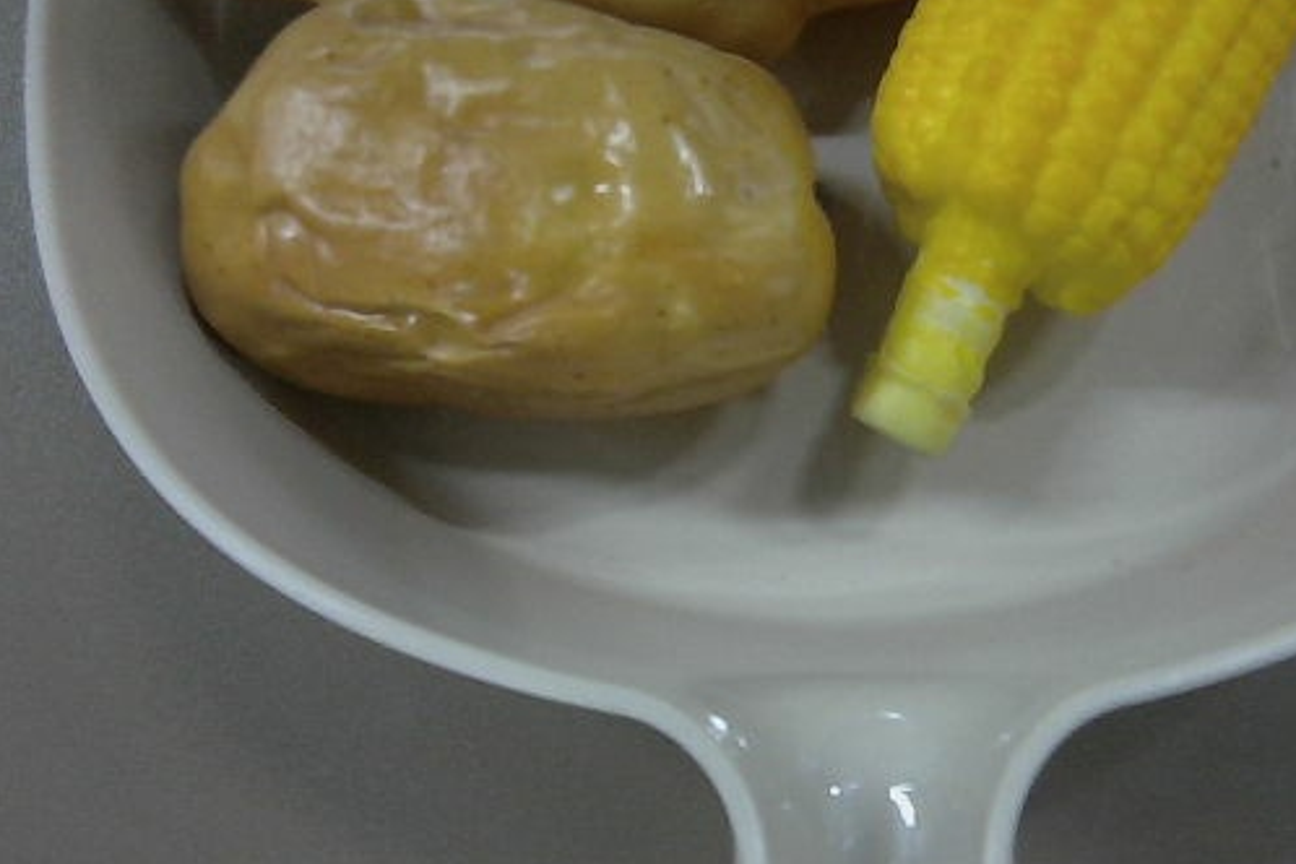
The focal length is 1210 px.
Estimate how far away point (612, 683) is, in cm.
15.8
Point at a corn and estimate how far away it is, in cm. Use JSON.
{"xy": [1096, 42], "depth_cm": 15.9}
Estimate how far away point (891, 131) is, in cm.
16.9
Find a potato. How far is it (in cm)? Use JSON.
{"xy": [482, 199], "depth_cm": 15.6}
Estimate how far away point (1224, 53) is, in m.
0.162
